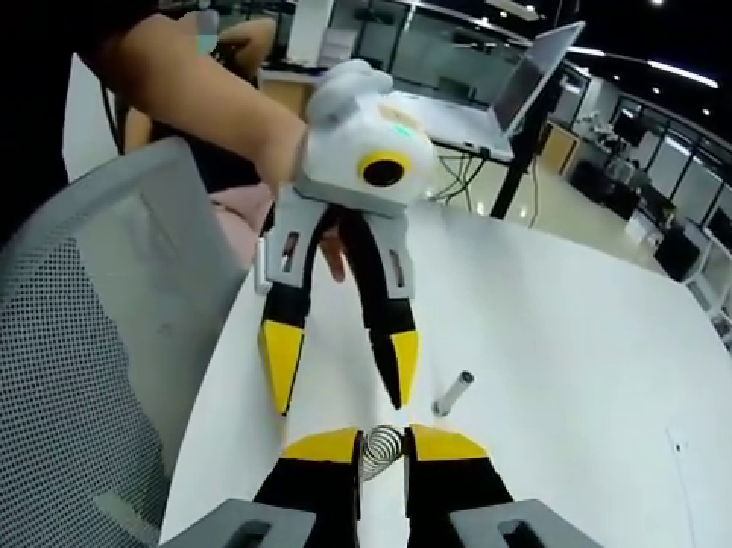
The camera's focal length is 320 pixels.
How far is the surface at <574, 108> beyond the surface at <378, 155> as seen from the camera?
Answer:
Around 4.132 metres.
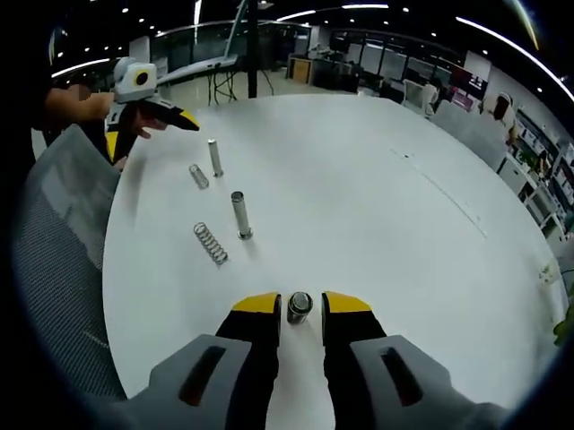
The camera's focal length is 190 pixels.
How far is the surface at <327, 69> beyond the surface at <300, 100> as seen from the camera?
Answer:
Around 3.255 metres.
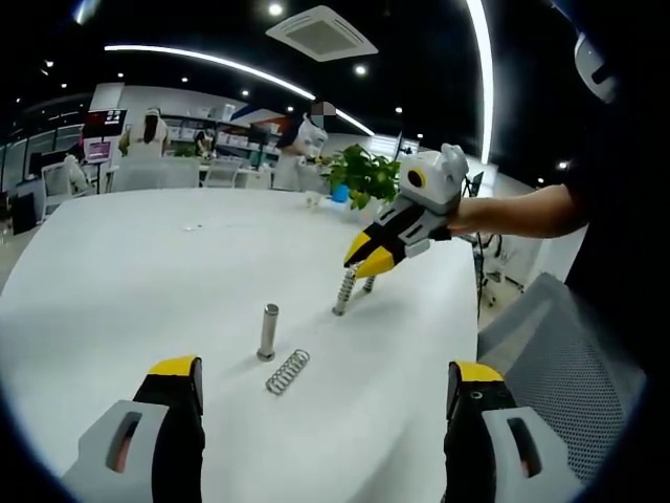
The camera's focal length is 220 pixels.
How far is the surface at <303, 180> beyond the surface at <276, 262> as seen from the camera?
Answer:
Around 1.071 metres.
